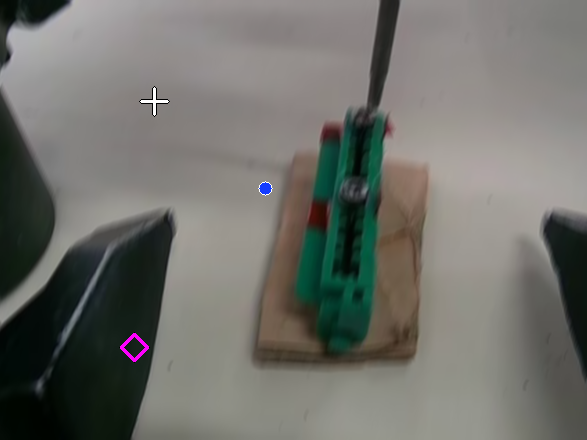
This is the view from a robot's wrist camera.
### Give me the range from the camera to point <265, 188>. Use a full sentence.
From where the picture was taken, point <265, 188> is about 123 millimeters away.

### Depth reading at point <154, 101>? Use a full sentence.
Seen from the camera, point <154, 101> lies at a depth of 144 millimeters.

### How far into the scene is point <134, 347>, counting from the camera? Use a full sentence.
From the viewpoint of this photo, point <134, 347> is 85 millimeters away.

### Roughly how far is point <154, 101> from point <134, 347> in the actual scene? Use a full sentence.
The actual distance between point <154, 101> and point <134, 347> is close to 79 millimeters.

